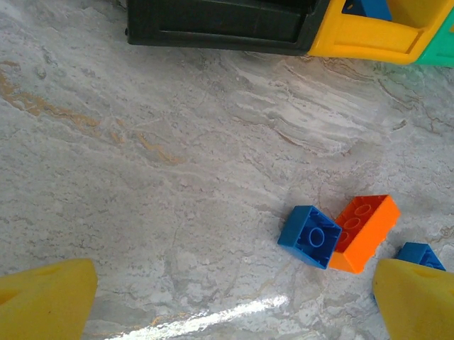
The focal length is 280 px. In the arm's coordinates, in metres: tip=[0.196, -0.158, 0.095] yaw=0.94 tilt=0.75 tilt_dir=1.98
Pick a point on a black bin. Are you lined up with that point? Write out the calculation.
Black bin: at (268, 26)
Going straight down, the gripper lands at: (175, 250)
Gap right in the image ≈ 0.043 m
Gap up in the image ≈ 0.136 m
Image right, in the arm's axes = (cos(yaw), sin(yaw)) = (cos(0.94), sin(0.94)) = (0.590, 0.808)
Image up, in the arm's axes = (-sin(yaw), cos(yaw)) = (-0.808, 0.590)
Move = gap right × image right + gap up × image up = 0.043 × (0.590, 0.808) + 0.136 × (-0.808, 0.590) = (-0.085, 0.115) m
Target = tip + move = (0.196, -0.158) + (-0.085, 0.115) = (0.111, -0.043) m
Distance to move = √((-0.085)² + 0.115²) = 0.143 m
Lined up (within 0.02 m)? 0.143 ≥ 0.02, so no
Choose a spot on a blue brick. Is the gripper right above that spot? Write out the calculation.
Blue brick: at (309, 235)
Going straight down, the gripper lands at: (175, 250)
Gap right in the image ≈ 0.084 m
Gap up in the image ≈ 0.008 m
Image right, in the arm's axes = (cos(yaw), sin(yaw)) = (cos(0.94), sin(0.94)) = (0.590, 0.808)
Image up, in the arm's axes = (-sin(yaw), cos(yaw)) = (-0.808, 0.590)
Move = gap right × image right + gap up × image up = 0.084 × (0.590, 0.808) + 0.008 × (-0.808, 0.590) = (0.043, 0.073) m
Target = tip + move = (0.196, -0.158) + (0.043, 0.073) = (0.239, -0.085) m
Distance to move = √(0.043² + 0.073²) = 0.085 m
Lined up (within 0.02 m)? 0.085 ≥ 0.02, so no
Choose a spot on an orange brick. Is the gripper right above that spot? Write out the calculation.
Orange brick: at (367, 219)
Going straight down, the gripper lands at: (175, 250)
Gap right in the image ≈ 0.130 m
Gap up in the image ≈ 0.018 m
Image right, in the arm's axes = (cos(yaw), sin(yaw)) = (cos(0.94), sin(0.94)) = (0.590, 0.808)
Image up, in the arm's axes = (-sin(yaw), cos(yaw)) = (-0.808, 0.590)
Move = gap right × image right + gap up × image up = 0.130 × (0.590, 0.808) + 0.018 × (-0.808, 0.590) = (0.062, 0.116) m
Target = tip + move = (0.196, -0.158) + (0.062, 0.116) = (0.258, -0.042) m
Distance to move = √(0.062² + 0.116²) = 0.132 m
Lined up (within 0.02 m)? 0.132 ≥ 0.02, so no
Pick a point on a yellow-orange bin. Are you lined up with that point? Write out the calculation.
Yellow-orange bin: at (345, 35)
Going straight down, the gripper lands at: (175, 250)
Gap right in the image ≈ 0.105 m
Gap up in the image ≈ 0.147 m
Image right, in the arm's axes = (cos(yaw), sin(yaw)) = (cos(0.94), sin(0.94)) = (0.590, 0.808)
Image up, in the arm's axes = (-sin(yaw), cos(yaw)) = (-0.808, 0.590)
Move = gap right × image right + gap up × image up = 0.105 × (0.590, 0.808) + 0.147 × (-0.808, 0.590) = (-0.057, 0.172) m
Target = tip + move = (0.196, -0.158) + (-0.057, 0.172) = (0.139, 0.014) m
Distance to move = √((-0.057)² + 0.172²) = 0.181 m
Lined up (within 0.02 m)? 0.181 ≥ 0.02, so no
